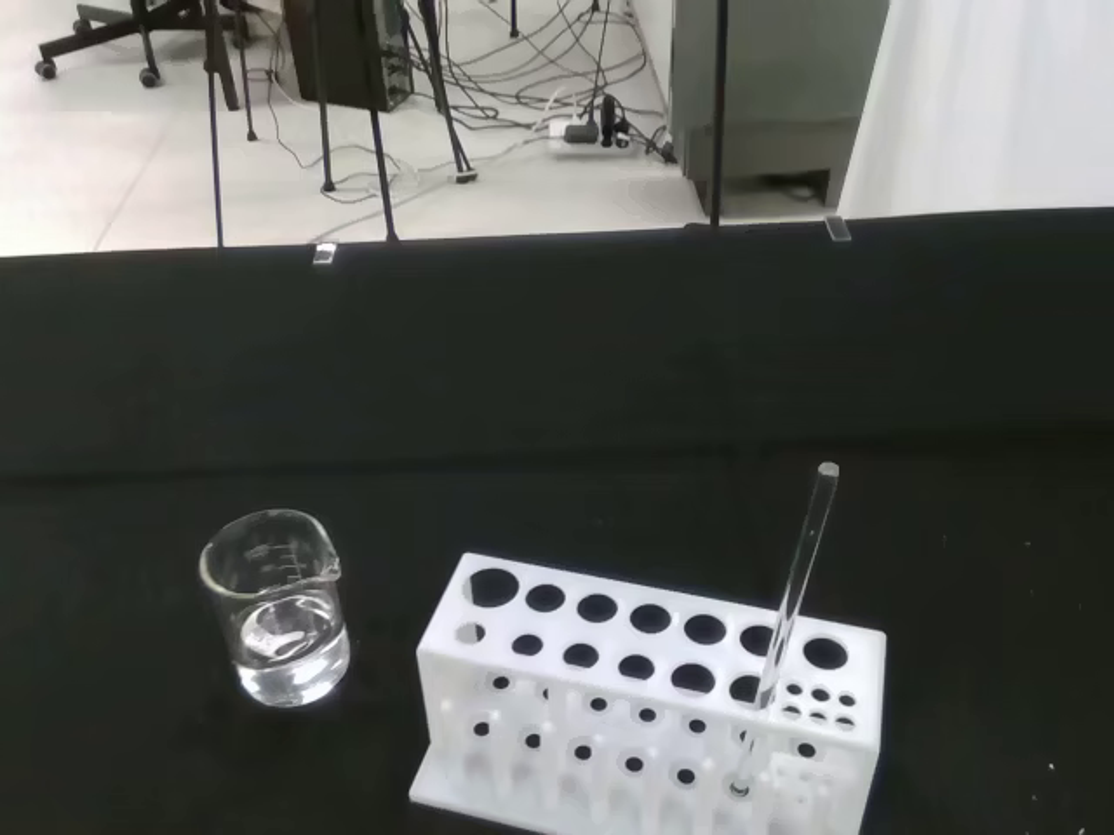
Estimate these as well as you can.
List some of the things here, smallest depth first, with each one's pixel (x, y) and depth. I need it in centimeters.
1. glass beaker: [272, 576], 63.3 cm
2. white curtain: [973, 105], 148.8 cm
3. grey metal cabinet: [799, 72], 234.9 cm
4. white power strip: [556, 145], 296.5 cm
5. black computer tower: [387, 46], 313.8 cm

